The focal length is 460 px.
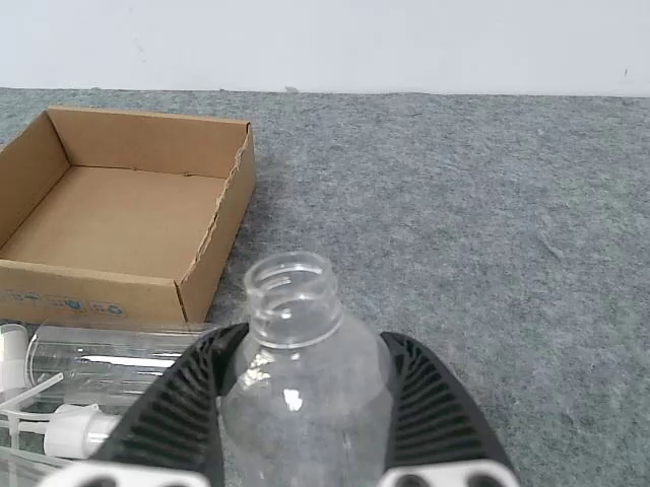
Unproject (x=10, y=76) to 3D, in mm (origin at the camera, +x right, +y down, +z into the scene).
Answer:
(-324, -168, 456)

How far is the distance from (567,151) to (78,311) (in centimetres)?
39.2

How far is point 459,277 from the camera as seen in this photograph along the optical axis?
11.79 inches

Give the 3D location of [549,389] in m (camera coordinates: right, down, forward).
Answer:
(0.115, 0.078, 0.246)

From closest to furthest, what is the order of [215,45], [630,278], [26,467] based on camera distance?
[26,467], [630,278], [215,45]

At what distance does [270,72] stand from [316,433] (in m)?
0.414

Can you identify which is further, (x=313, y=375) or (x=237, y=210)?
(x=237, y=210)

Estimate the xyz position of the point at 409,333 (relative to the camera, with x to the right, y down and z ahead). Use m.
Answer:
(0.044, 0.052, 0.269)

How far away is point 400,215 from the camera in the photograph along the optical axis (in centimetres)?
34.0

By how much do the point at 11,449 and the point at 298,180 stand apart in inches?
9.77

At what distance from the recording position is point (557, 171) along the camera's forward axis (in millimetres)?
379

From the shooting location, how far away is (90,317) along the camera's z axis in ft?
0.852

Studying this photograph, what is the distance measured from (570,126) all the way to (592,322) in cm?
22.8

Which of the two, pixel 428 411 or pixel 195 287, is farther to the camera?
pixel 195 287

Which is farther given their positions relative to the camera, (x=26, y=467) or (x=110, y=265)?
(x=110, y=265)

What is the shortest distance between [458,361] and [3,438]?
0.236 meters

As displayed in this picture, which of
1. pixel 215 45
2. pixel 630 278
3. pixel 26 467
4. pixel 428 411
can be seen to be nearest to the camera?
pixel 428 411

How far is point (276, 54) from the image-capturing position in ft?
1.454

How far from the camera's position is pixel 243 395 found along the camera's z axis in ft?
0.361

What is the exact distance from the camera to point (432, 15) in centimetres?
41.8

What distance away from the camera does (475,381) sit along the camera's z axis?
0.248 m

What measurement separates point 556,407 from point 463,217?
0.146 meters

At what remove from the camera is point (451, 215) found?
0.341 m
